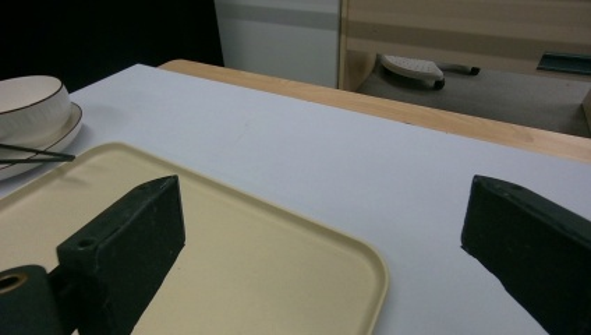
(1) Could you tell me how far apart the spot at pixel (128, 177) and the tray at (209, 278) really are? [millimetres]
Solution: 176
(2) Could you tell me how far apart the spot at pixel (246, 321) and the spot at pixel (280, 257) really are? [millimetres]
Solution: 58
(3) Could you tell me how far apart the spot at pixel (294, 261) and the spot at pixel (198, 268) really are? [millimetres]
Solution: 80
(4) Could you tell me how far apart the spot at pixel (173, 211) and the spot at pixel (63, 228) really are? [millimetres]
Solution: 287
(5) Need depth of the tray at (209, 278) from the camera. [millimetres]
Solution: 244
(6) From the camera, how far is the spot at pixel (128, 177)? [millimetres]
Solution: 345
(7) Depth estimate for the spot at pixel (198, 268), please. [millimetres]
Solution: 252
